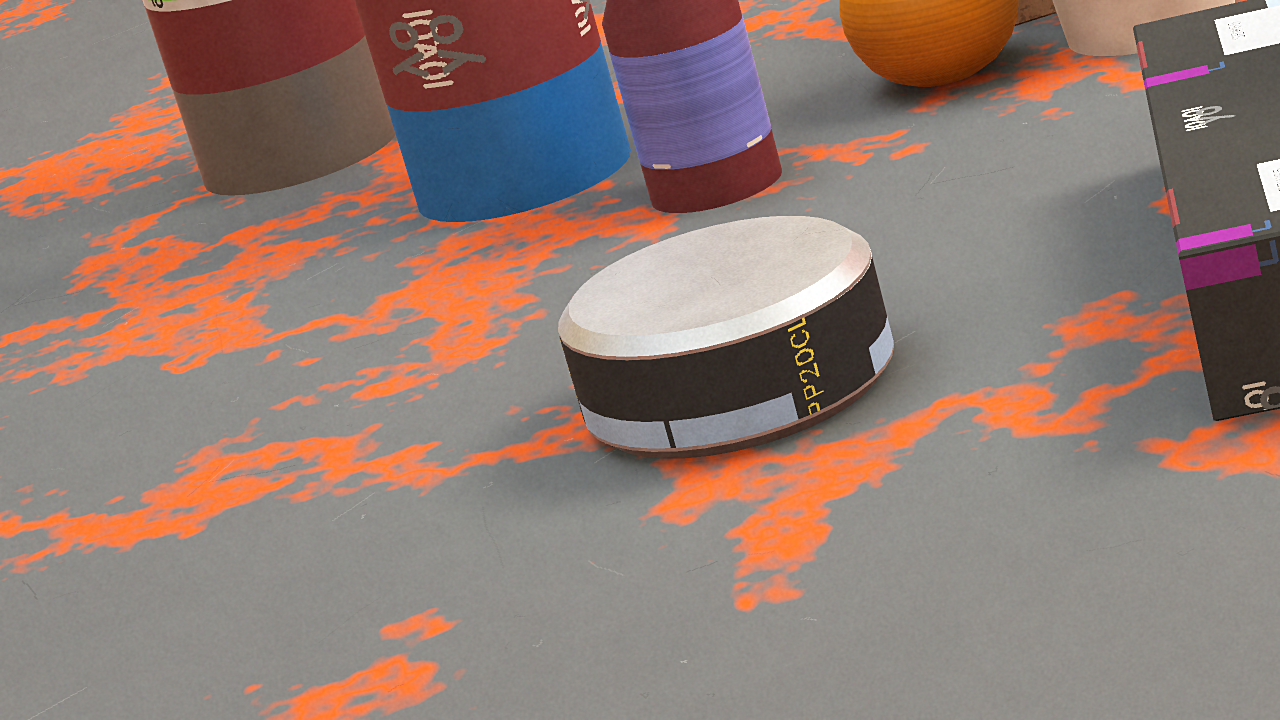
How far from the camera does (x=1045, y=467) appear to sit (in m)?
0.719

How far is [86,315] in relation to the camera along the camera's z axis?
103.5 cm

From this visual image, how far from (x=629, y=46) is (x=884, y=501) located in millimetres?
268

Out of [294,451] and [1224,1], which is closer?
[294,451]

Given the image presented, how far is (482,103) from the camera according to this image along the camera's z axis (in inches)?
39.38

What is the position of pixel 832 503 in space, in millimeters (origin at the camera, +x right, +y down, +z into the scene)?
(46, 34, 732)

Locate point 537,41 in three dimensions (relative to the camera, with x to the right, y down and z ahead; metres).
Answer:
(-0.034, -0.104, 0.999)

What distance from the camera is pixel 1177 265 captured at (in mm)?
816

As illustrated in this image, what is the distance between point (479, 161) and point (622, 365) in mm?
249

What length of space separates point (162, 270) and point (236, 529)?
26.1 centimetres

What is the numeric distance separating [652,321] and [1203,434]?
14.7 centimetres

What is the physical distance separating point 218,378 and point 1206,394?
335 mm

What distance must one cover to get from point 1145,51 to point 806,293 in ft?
0.477

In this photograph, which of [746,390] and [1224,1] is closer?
[746,390]

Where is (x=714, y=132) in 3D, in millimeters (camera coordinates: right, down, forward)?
(23, -71, 956)

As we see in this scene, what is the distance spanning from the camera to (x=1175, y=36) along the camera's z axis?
2.811ft

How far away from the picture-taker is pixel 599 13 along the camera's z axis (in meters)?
1.235

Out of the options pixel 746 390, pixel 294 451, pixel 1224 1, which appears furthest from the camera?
pixel 1224 1

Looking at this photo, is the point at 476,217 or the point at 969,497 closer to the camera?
the point at 969,497

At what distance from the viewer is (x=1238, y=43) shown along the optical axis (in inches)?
32.91

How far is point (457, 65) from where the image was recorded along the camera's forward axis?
3.268 ft

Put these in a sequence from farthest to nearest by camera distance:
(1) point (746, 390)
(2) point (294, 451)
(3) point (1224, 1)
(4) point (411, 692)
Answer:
1. (3) point (1224, 1)
2. (2) point (294, 451)
3. (1) point (746, 390)
4. (4) point (411, 692)

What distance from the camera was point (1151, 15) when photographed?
991 mm
